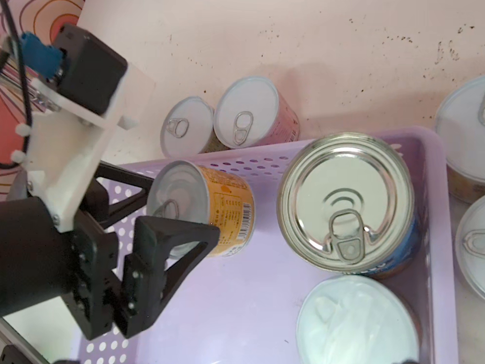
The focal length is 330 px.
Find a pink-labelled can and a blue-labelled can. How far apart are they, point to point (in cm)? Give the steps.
Pink-labelled can: at (255, 119), depth: about 33.1 cm
Blue-labelled can: at (346, 205), depth: about 21.4 cm
Offset across the image: about 9.4 cm
Depth offset = 33.1 - 21.4 = 11.7 cm
Distance = sqrt(offset across the image^2 + depth offset^2) = sqrt(9.4^2 + 11.7^2) = 15.0 cm
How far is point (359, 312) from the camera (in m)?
0.213
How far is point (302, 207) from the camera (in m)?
0.229
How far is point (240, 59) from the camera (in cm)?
44.2
